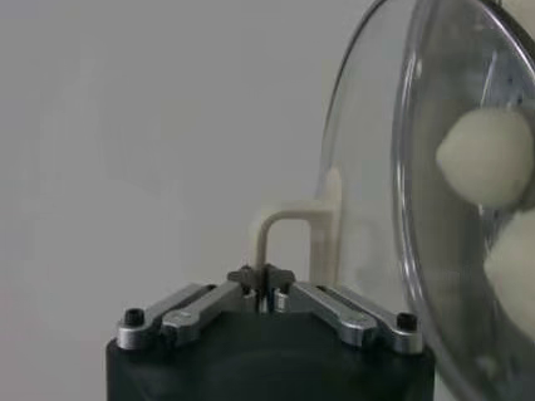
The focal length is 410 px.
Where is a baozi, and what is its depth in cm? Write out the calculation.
Pixel: (487, 152)
Endpoints: (462, 196), (518, 113)
Span in pixels = √((518 - 462)² + (196 - 113)²) = 100 px
True span ≈ 7.0 cm
Depth = focal length × true span / span in pixels = 410 × 7.0 / 100 = 28.7 cm
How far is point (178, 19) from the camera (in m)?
0.512
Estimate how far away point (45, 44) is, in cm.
52.4
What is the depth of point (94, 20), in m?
0.518
